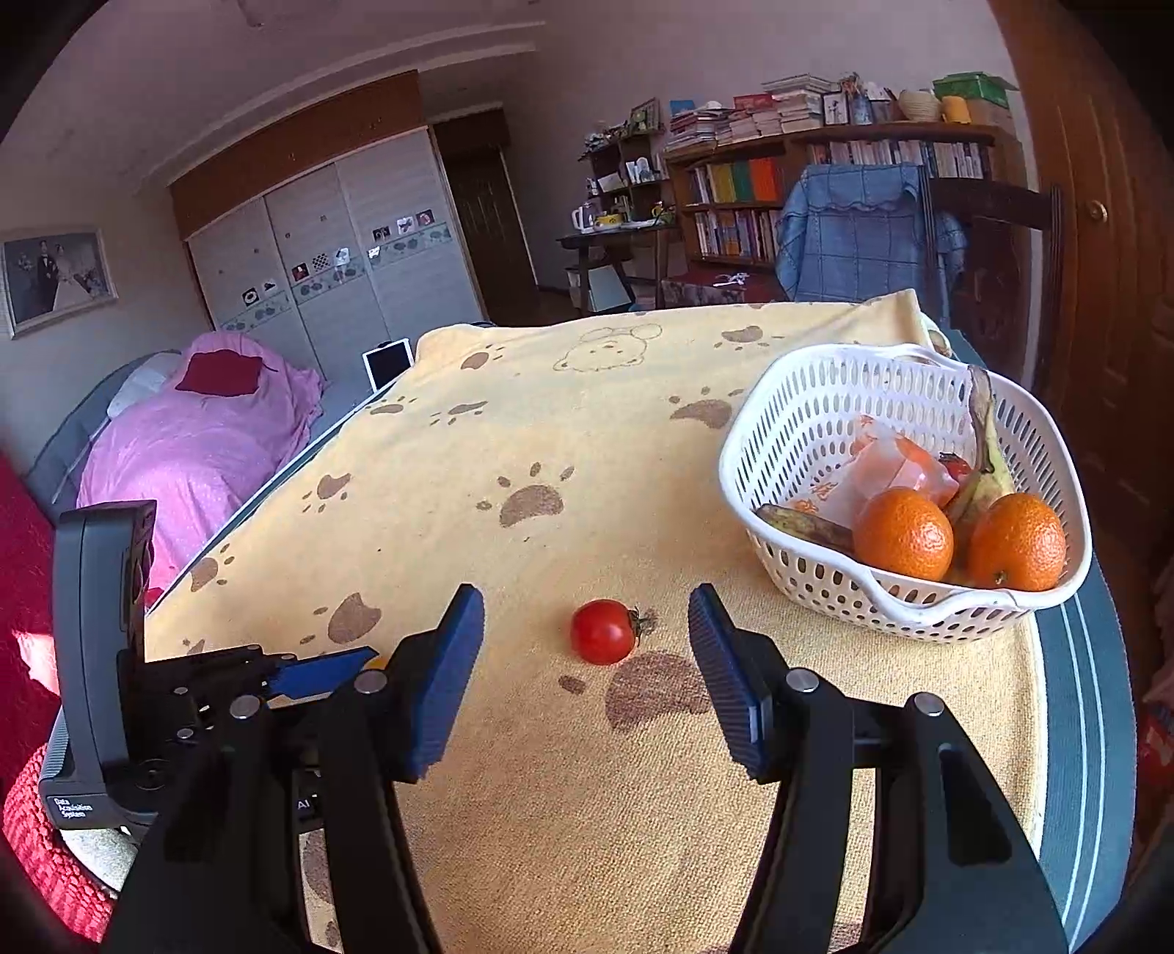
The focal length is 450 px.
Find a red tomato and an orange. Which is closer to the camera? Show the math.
Red tomato: at (601, 624), depth ≈ 18.3 cm
Orange: at (902, 531), depth ≈ 11.6 cm
Depths: 11.6 < 18.3
Answer: orange
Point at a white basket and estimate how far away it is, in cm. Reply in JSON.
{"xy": [792, 428], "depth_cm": 23.0}
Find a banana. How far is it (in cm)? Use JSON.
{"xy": [963, 508], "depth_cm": 12.7}
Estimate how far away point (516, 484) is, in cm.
32.0
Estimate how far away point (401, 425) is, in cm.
45.6
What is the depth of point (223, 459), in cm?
107.6
